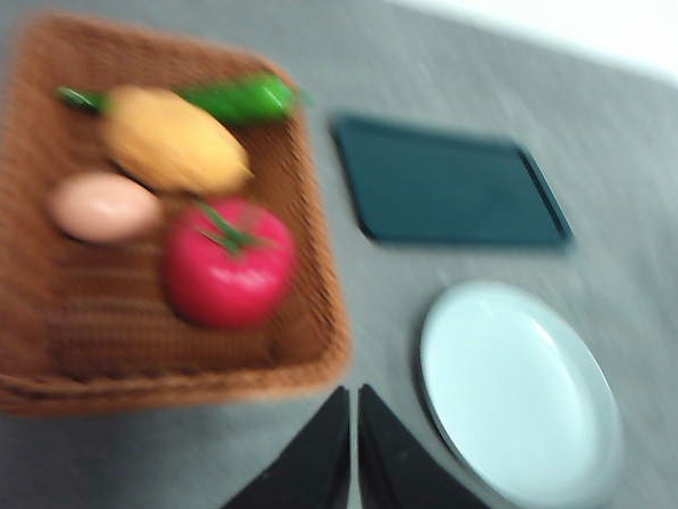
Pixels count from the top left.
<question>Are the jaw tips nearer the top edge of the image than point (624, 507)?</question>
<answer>Yes</answer>
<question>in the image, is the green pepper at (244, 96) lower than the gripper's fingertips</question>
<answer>No</answer>
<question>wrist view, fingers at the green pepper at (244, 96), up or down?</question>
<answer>Up</answer>
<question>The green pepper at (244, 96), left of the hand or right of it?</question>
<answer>Left</answer>
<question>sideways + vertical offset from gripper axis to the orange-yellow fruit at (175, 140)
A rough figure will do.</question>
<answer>Left by 12 centimeters, then up by 3 centimeters</answer>
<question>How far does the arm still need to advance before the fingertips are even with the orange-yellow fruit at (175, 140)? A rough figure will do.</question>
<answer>25 centimeters</answer>
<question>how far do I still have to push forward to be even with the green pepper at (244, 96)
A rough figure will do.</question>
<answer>31 centimeters</answer>
